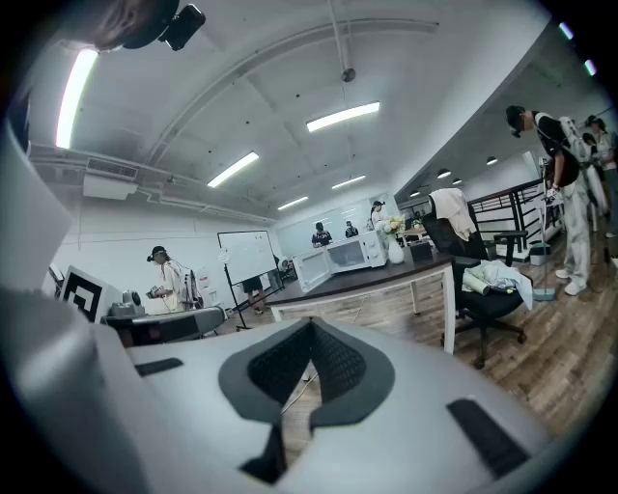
Q: Need depth of the microwave located at (339, 259) from the camera.
A: 1.17 meters
Q: Need depth of the spot at (219, 233) from the camera.
A: 2.20 meters
Q: Need depth of the spot at (344, 155) from the camera.
A: 4.63 meters
Q: Need depth of the spot at (210, 245) from the camera.
A: 3.49 meters
Q: Need depth of the spot at (186, 285) from the camera.
A: 1.64 meters
